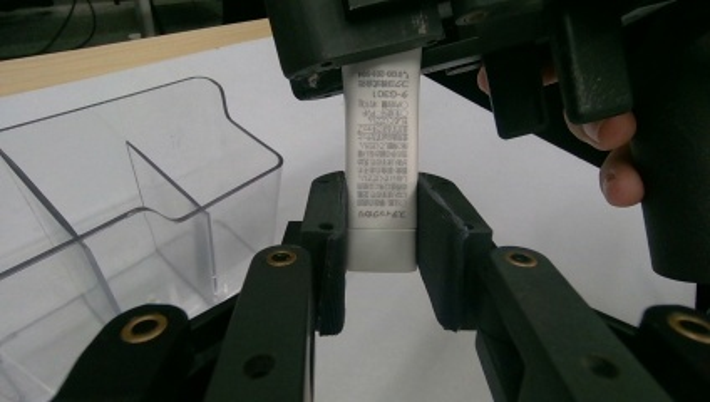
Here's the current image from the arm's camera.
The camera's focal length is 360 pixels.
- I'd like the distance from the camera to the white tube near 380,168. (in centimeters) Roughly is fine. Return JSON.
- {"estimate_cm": 9}
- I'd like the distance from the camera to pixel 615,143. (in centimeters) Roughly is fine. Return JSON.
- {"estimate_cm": 13}
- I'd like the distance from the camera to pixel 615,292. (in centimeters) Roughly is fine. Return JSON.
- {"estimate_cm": 27}
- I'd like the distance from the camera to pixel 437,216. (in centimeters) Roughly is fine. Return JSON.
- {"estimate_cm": 8}
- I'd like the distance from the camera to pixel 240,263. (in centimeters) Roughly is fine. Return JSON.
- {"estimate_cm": 19}
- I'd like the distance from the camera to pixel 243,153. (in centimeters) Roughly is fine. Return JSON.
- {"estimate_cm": 18}
